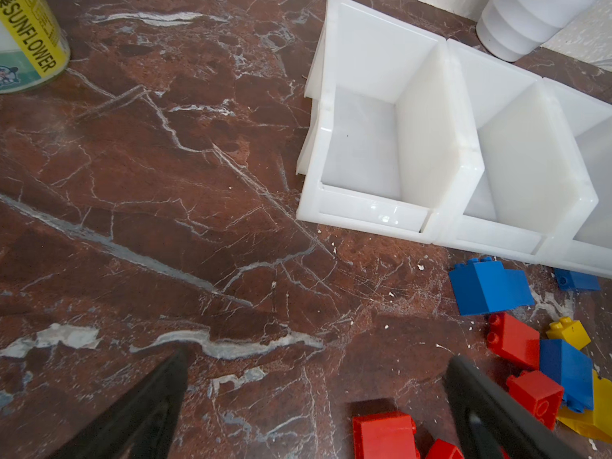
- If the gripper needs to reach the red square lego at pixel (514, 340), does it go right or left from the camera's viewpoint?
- Right.
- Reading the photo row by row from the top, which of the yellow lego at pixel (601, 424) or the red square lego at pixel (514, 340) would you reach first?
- The red square lego.
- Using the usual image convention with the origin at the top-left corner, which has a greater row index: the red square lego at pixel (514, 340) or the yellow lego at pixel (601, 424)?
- The yellow lego.
